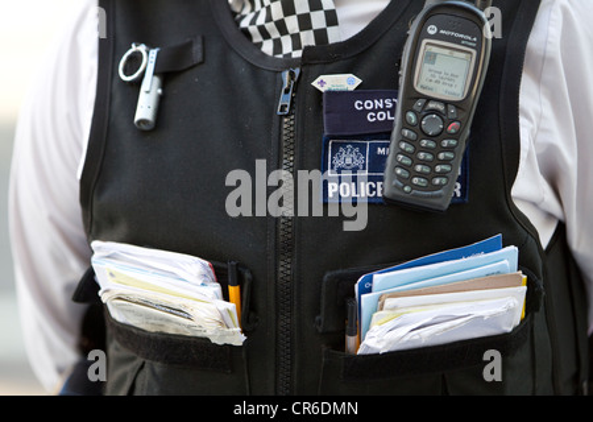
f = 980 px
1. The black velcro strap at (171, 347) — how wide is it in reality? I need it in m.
0.020 m
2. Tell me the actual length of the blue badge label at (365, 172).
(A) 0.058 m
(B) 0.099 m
B
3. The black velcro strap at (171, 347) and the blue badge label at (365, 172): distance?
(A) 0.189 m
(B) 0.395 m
A
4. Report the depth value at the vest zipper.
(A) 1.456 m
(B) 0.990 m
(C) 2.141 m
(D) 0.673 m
D
